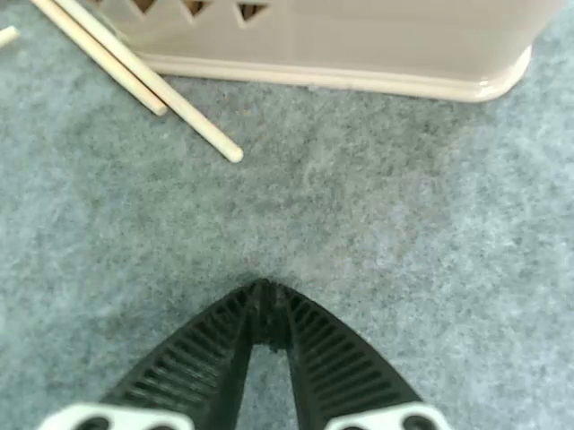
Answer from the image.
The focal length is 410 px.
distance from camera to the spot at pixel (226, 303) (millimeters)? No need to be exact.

115mm.

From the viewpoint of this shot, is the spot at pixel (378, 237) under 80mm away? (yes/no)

No.

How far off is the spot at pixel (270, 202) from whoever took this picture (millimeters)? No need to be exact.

151mm.

